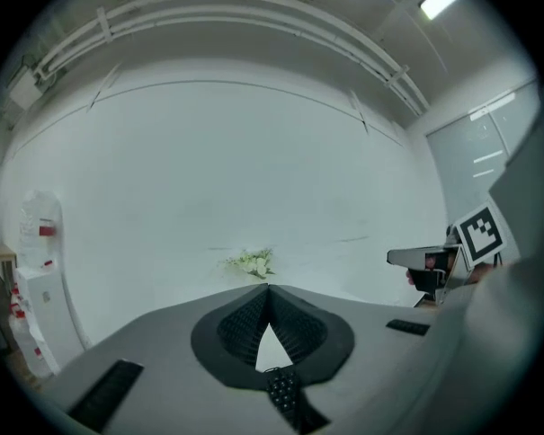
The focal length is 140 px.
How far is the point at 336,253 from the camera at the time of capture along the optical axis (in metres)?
0.755

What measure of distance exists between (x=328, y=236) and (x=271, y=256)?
0.357 m

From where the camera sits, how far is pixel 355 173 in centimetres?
89.1

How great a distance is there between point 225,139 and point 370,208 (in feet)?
3.579

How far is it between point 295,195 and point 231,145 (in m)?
0.443

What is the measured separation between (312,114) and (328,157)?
1.278 ft

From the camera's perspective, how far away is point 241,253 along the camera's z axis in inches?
21.28

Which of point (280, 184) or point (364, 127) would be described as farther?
point (364, 127)

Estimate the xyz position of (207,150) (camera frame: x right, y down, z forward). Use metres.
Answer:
(-0.336, -0.348, 0.620)

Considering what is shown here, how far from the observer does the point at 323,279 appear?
0.710 metres

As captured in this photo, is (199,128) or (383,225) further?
(383,225)

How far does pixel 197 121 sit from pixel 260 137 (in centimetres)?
38.2

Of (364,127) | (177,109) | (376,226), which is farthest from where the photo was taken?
(364,127)

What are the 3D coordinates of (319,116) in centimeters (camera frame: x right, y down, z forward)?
(37.5, -79.1, 87.9)

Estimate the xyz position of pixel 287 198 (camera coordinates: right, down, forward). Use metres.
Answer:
(0.081, -0.102, 0.708)

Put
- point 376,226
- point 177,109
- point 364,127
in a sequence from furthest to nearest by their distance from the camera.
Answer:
point 364,127, point 376,226, point 177,109

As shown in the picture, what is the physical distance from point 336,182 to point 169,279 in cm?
107.7

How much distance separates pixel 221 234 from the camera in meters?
0.598

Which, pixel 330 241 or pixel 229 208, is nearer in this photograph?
pixel 229 208

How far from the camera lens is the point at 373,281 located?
0.829 m

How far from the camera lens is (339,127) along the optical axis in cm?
92.4

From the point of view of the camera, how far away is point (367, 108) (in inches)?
47.61

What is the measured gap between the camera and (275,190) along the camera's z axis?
695mm
